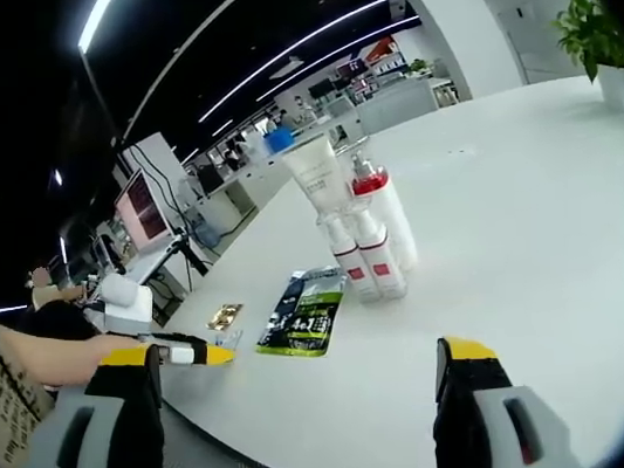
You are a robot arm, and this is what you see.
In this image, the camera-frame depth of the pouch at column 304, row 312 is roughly 32.1 cm.
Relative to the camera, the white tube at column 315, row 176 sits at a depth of 26.6 cm.
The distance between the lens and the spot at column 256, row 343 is 31.8 cm.
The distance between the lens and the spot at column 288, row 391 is 22.6 cm.
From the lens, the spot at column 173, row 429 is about 22.1 cm away.
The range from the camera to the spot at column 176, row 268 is 182.7 cm.
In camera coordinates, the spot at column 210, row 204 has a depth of 349.2 cm.
